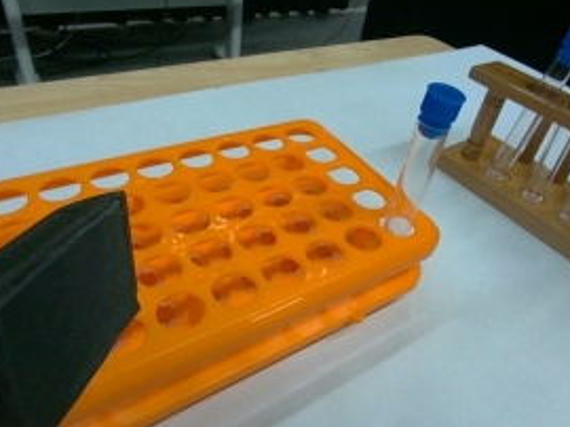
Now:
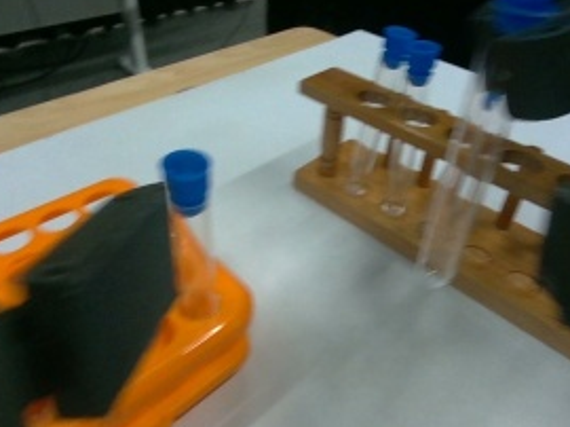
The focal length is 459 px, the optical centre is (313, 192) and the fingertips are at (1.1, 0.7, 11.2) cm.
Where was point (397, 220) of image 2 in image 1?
[537, 206]
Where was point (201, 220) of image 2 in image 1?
[436, 145]
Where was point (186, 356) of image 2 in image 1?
[386, 263]
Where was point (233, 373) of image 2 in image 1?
[400, 296]
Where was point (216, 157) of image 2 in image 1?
[364, 128]
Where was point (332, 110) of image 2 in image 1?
[493, 97]
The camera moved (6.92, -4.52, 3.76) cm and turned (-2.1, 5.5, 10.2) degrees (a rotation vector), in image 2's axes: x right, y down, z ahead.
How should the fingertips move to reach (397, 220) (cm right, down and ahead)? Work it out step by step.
Same point in image 1: (537, 206)
Lens distortion: small
With the camera's turn undone = (537, 206) rotated by (2.1, -5.5, -10.2) degrees = (483, 155)
Disparity in x = 483 - 397 = 86 px
Pixels from centre = 483 - 313 = 170 px
Depth = (focal length × move right - pixels from centre × move ahead) / disparity = (459 × 6.92 - 170 × 3.76) / 86 = (3176.28 - 639.2) / 86 = 2537.08 / 86 = 29.5 cm
Right of the camera = (x - centre x) × depth / focal length = (397 - 313) × 29.5 / 459 = 5.4 cm
Down from the camera = (y - centre y) × depth / focal length = (220 - 192) × 29.5 / 459 = 1.8 cm
From the fingertips = (right, down, depth) - fingertips = (5.4, 1.8, 29.5) - (1.1, 0.7, 11.2) = (4.3, 1.1, 18.3) cm
Between the fingers? no
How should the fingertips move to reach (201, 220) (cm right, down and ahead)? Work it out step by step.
Same point in image 1: (436, 145)
Lens distortion: small
With the camera's turn undone = (436, 145) rotated by (2.1, -5.5, -10.2) degrees = (379, 112)
Disparity in x = 379 - 201 = 178 px
Pixels from centre = 379 - 313 = 66 px
Depth = (focal length × move right - pixels from centre × move ahead) / disparity = (459 × 6.92 - 66 × 3.76) / 178 = (3176.28 - 248.16) / 178 = 2928.12 / 178 = 16.5 cm
Right of the camera = (x - centre x) × depth / focal length = (201 - 313) × 16.5 / 459 = -4.0 cm
Down from the camera = (y - centre y) × depth / focal length = (220 - 192) × 16.5 / 459 = 1.0 cm
From the fingertips = (right, down, depth) - fingertips = (-4.0, 1.0, 16.5) - (1.1, 0.7, 11.2) = (-5.1, 0.3, 5.3) cm
Between the fingers? no
